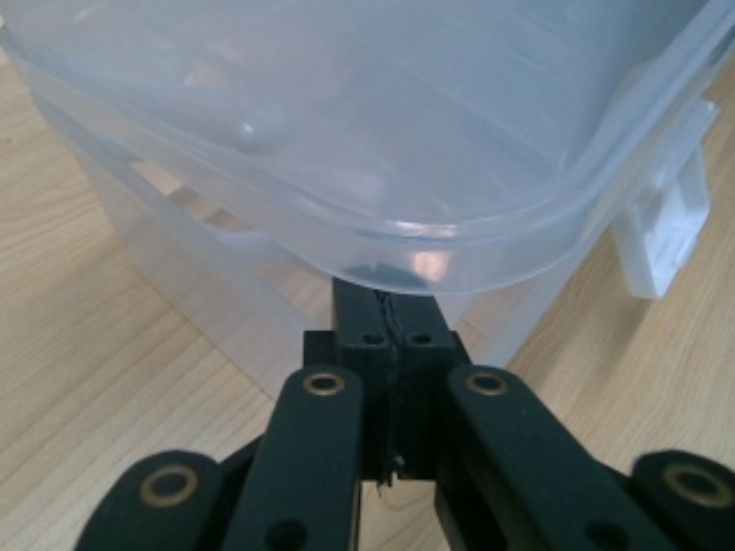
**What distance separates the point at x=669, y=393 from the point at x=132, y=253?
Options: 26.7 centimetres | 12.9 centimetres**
26.7 centimetres

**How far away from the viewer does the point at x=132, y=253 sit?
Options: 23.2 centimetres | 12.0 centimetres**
23.2 centimetres

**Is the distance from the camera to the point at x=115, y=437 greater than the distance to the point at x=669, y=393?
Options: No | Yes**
No

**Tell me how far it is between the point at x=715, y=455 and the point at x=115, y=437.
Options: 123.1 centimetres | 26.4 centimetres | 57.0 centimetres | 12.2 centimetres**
26.4 centimetres

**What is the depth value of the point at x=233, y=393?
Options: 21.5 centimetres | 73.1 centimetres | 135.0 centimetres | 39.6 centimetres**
21.5 centimetres

